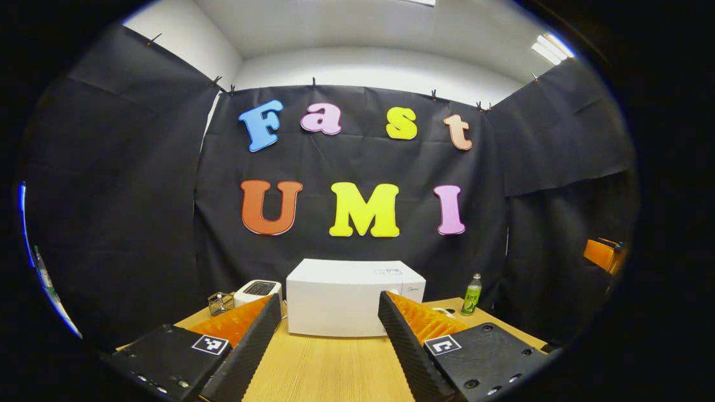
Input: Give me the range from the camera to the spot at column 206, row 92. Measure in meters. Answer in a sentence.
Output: From where the picture was taken, the spot at column 206, row 92 is about 0.756 m away.
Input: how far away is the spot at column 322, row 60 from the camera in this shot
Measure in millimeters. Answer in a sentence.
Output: From where the picture was taken, the spot at column 322, row 60 is about 1351 mm away.
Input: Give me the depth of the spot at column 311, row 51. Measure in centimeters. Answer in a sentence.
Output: In this image, the depth of the spot at column 311, row 51 is roughly 137.1 cm.
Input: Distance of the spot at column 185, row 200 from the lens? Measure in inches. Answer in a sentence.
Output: The z-distance from the camera to the spot at column 185, row 200 is 28.6 in.
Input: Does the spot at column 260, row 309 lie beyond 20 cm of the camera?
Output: No
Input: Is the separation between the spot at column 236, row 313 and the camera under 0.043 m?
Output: No
